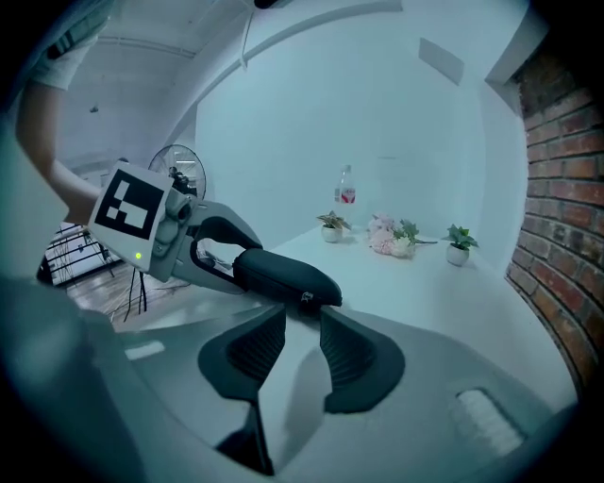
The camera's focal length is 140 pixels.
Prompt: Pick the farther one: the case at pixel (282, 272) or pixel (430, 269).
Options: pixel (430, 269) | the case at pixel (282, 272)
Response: pixel (430, 269)

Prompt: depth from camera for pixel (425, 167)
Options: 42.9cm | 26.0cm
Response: 42.9cm

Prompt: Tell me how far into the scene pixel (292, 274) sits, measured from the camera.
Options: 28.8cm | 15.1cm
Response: 15.1cm

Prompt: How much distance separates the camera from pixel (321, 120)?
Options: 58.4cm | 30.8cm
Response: 58.4cm

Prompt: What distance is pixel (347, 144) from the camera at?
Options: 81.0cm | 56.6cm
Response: 56.6cm

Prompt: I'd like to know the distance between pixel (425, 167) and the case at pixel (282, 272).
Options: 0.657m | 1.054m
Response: 0.657m

